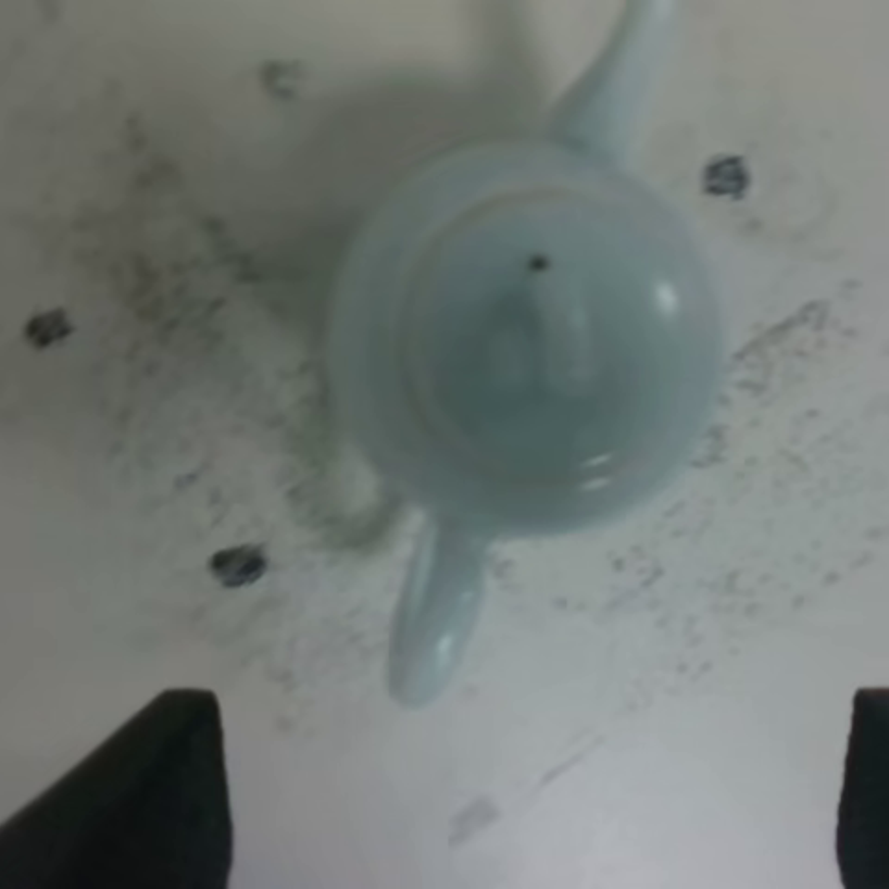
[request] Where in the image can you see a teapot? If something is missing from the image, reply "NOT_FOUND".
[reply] (530, 343)
